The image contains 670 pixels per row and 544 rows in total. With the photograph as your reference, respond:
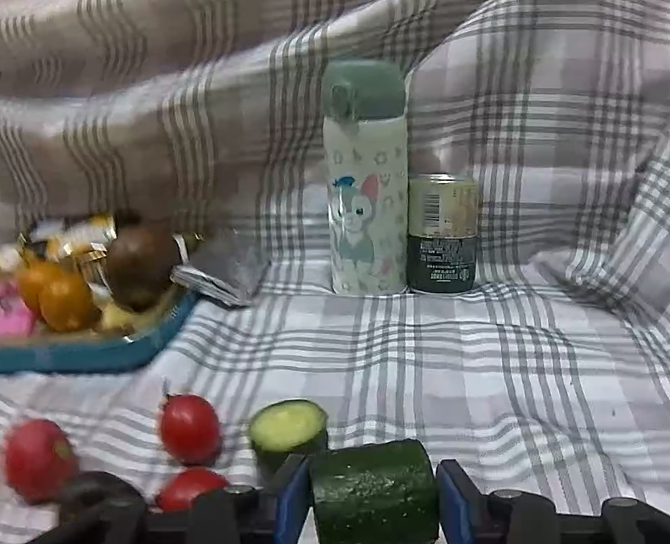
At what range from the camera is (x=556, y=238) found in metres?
0.42

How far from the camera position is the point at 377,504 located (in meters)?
0.12

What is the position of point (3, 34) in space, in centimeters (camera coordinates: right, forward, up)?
(-33.8, 41.9, 25.3)

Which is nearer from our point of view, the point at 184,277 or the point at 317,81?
the point at 184,277

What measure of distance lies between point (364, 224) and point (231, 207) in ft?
0.54

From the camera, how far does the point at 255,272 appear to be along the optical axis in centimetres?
45.4

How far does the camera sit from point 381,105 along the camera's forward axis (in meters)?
0.37

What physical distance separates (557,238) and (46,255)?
47.8 centimetres

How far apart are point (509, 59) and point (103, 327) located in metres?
0.36

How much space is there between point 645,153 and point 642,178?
2.4 cm

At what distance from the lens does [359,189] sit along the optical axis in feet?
1.28

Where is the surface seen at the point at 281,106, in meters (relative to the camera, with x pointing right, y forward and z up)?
(-0.048, 0.447, 0.146)

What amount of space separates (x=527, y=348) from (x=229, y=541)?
286mm

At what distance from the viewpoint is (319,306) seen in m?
0.40

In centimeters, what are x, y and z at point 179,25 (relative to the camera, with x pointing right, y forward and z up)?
(-15.0, 45.1, 23.9)

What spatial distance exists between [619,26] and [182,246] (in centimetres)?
41.9

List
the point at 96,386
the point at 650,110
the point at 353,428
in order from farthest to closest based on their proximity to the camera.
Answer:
1. the point at 650,110
2. the point at 96,386
3. the point at 353,428

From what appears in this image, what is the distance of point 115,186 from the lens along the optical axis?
505mm

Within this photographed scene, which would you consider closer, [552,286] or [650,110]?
[650,110]

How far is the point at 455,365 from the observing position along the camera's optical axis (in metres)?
0.32

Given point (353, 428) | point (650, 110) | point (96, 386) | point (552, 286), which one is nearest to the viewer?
point (353, 428)

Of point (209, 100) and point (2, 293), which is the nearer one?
point (2, 293)

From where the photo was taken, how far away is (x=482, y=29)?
37.9cm
